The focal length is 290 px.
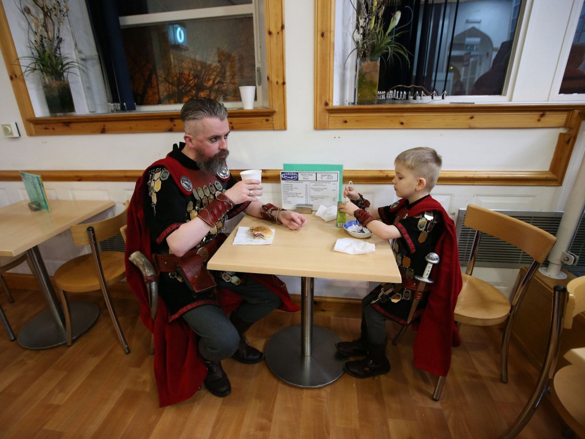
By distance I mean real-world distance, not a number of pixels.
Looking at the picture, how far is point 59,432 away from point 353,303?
163cm

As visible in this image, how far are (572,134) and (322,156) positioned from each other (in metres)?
1.25

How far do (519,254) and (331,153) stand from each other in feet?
4.16

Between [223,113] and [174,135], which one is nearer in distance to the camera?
[223,113]

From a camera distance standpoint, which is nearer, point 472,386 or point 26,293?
point 472,386

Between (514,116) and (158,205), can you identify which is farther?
(514,116)

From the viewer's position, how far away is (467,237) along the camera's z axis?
1.73 meters

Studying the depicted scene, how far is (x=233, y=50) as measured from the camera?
69.3 inches

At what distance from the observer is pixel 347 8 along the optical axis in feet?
5.12

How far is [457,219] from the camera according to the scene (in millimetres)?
1706

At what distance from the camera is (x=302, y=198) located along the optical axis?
159cm

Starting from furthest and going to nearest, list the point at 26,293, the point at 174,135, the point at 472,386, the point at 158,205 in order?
the point at 26,293 → the point at 174,135 → the point at 472,386 → the point at 158,205

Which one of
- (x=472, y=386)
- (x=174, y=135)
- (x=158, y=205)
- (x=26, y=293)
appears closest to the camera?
(x=158, y=205)

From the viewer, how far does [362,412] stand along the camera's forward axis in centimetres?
137

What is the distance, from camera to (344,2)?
1538 millimetres

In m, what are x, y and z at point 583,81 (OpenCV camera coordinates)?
(1.52, -0.72, 1.55)

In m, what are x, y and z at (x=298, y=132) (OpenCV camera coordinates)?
(0.03, -0.49, 1.66)

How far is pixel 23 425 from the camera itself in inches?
51.9

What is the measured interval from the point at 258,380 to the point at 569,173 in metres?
1.96

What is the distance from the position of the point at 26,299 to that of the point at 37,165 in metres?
1.03

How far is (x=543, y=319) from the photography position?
1.55m

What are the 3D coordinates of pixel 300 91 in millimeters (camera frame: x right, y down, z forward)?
(43, -690, 1588)

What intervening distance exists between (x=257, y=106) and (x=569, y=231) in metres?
1.85
